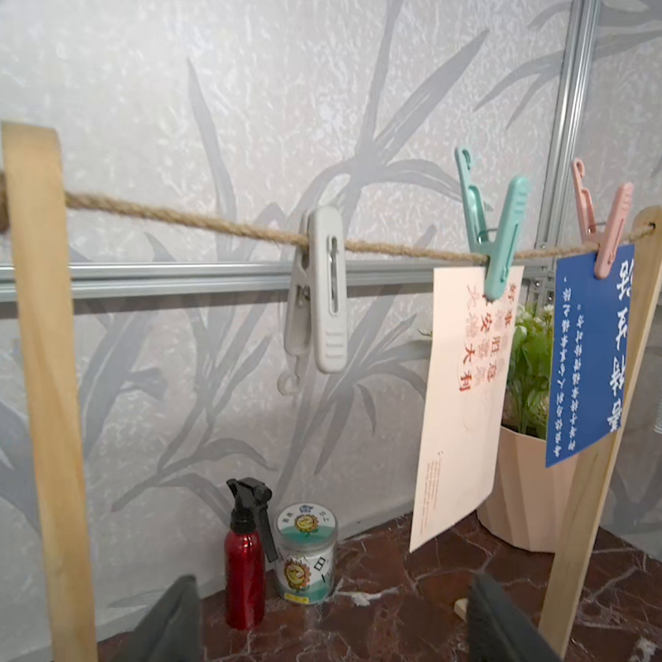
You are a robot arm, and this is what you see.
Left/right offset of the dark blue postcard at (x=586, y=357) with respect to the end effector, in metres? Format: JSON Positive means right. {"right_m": 0.185}
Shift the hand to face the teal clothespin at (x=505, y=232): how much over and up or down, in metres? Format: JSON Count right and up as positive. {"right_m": 0.088, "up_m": 0.036}
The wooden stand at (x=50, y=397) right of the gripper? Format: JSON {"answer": false}
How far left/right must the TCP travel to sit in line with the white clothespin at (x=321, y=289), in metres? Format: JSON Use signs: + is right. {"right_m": -0.004}
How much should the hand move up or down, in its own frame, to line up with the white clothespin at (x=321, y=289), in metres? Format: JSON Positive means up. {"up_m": 0.033}
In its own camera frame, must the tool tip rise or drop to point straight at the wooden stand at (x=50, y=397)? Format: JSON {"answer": "up"}
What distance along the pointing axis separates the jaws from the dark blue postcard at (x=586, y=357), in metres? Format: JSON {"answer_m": 0.219}
